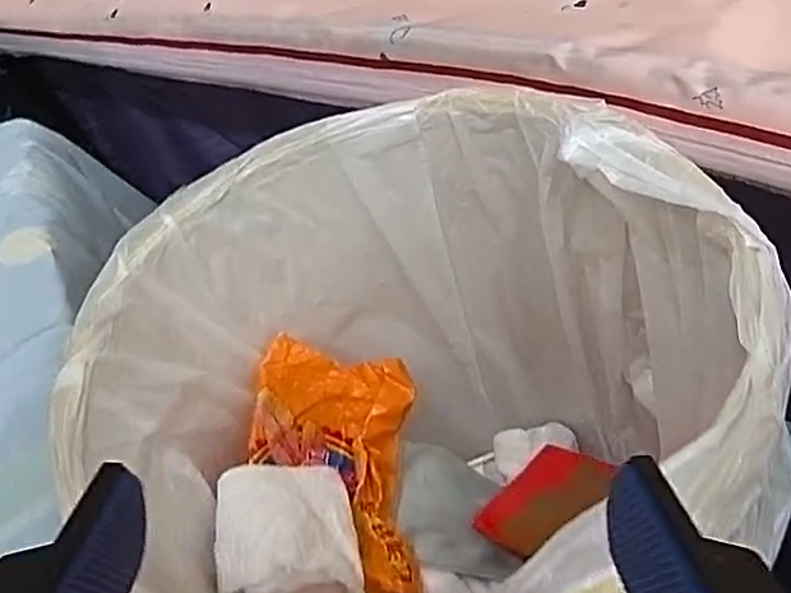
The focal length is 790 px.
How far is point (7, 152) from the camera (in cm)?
47.9
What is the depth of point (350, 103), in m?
0.388
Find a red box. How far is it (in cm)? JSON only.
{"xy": [545, 497], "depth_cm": 33.2}
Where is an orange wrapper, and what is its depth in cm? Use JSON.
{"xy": [324, 404], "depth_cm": 36.4}
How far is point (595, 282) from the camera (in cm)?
33.1
